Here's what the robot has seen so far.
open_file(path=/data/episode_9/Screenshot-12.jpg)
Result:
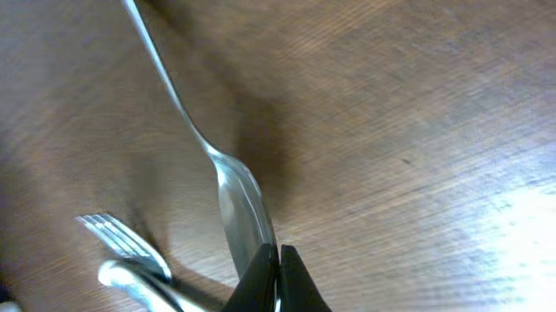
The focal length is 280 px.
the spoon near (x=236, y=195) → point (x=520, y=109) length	11.1 cm.
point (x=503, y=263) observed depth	10.7 cm.
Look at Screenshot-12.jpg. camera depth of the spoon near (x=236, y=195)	12.8 cm.
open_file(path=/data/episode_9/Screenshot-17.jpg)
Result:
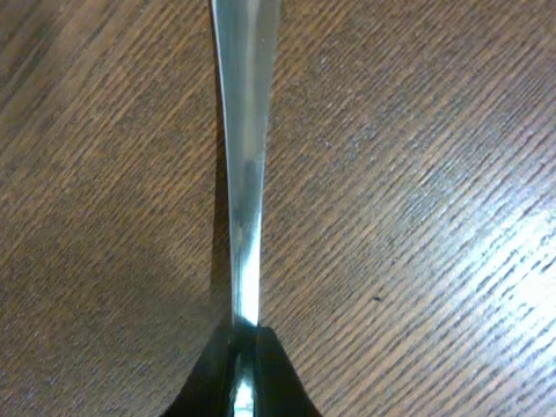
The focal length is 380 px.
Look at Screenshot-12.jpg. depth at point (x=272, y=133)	11.9 cm.
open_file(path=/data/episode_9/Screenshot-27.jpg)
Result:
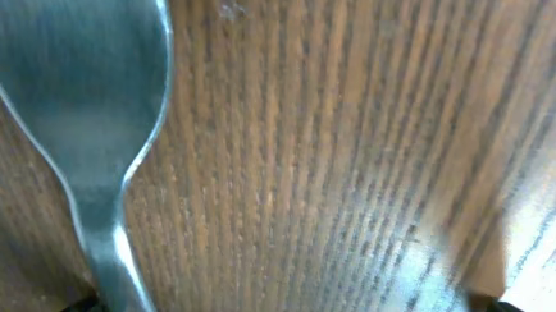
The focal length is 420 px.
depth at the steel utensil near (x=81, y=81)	6.1 cm.
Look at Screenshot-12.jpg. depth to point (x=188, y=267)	14.9 cm.
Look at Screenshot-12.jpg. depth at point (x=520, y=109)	9.4 cm.
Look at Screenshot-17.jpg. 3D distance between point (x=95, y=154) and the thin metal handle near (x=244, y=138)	3.8 cm.
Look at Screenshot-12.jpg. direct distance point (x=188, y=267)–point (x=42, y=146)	10.8 cm.
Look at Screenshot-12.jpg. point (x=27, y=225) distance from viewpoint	17.7 cm.
